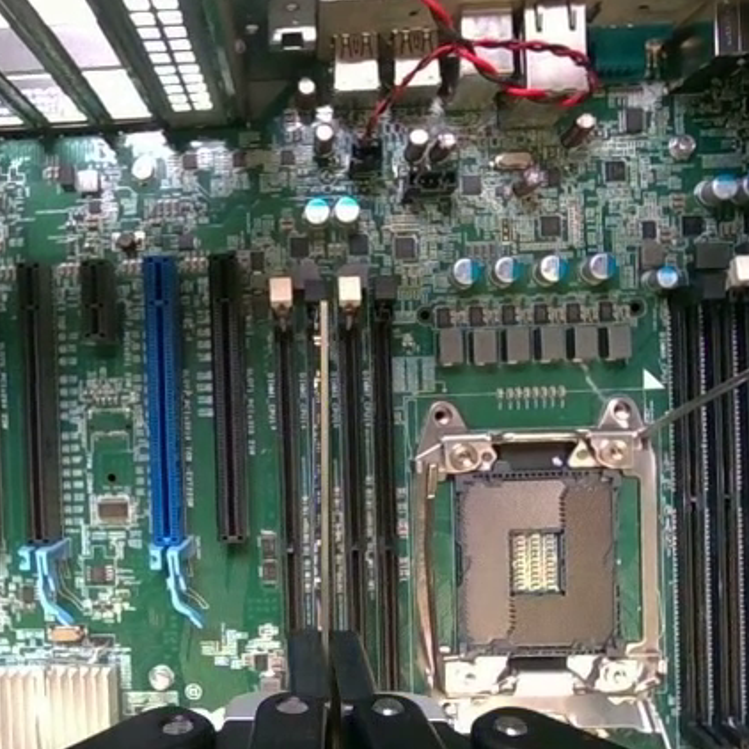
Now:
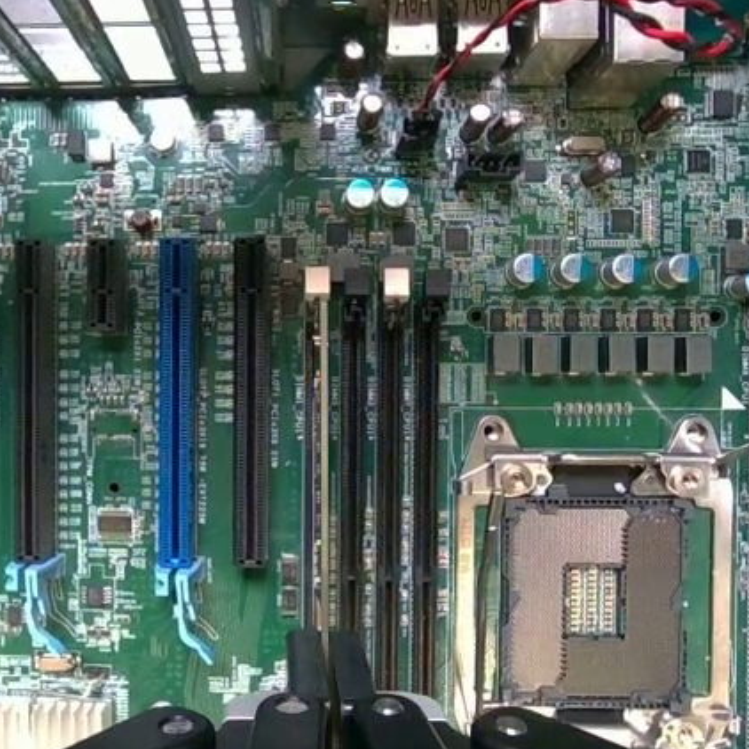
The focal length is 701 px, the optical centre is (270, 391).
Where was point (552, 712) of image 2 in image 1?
[505, 662]
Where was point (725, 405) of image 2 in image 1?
[646, 385]
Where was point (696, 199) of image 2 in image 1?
[615, 204]
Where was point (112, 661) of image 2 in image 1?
[116, 630]
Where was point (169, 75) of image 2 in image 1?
[146, 113]
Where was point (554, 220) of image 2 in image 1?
[490, 228]
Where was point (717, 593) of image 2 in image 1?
[646, 551]
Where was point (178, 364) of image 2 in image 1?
[163, 367]
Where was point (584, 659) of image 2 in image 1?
[530, 613]
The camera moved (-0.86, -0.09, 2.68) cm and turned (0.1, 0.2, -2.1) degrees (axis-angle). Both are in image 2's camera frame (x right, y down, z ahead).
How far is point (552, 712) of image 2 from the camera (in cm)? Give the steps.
Match in image 1: (505, 662)
Lens distortion: small
Without the rotation = (505, 662) rotated by (-0.1, -0.2, 2.1) degrees = (492, 671)
Shift in x = 492 − 552 = -60 px
Pixels from centre = 492 − 270 = 222 px
Depth = (focal length × move right − pixels from centre × move ahead) ÷ shift = (701 × (-0.86) − 222 × 2.68) ÷ (-60) = (-602.86 − 594.96) ÷ (-60) = -1197.82 ÷ (-60) = 20.0 cm
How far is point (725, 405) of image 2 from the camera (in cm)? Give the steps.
Match in image 1: (646, 385)
Lens distortion: small
Without the rotation = (646, 385) rotated by (-0.1, -0.2, 2.1) degrees = (643, 400)
Shift in x = 643 − 725 = -82 px
Pixels from centre = 643 − 270 = 373 px
Depth = (focal length × move right − pixels from centre × move ahead) ÷ shift = (701 × (-0.86) − 373 × 2.68) ÷ (-82) = (-602.86 − 999.64) ÷ (-82) = -1602.5 ÷ (-82) = 19.5 cm
